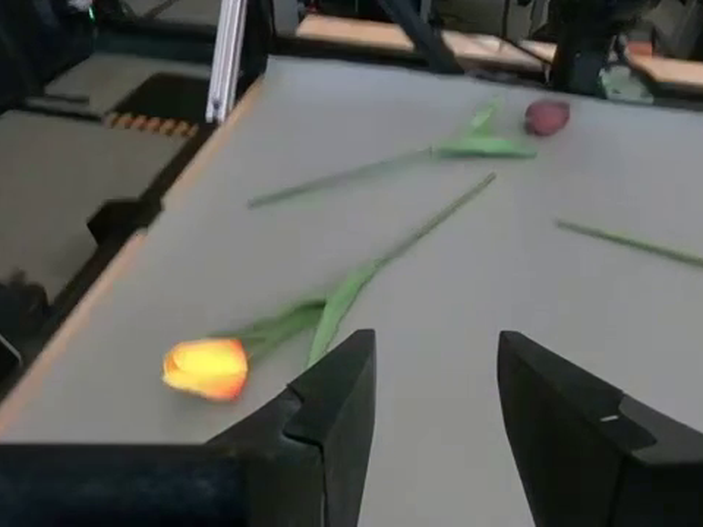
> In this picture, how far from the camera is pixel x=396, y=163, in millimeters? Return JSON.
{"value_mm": 431}
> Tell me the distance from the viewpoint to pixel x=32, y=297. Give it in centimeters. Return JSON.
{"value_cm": 30.5}
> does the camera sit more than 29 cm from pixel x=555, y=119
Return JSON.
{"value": true}
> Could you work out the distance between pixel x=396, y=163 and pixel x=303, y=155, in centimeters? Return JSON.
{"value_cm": 8.5}
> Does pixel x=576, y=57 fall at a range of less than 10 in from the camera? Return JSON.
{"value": false}
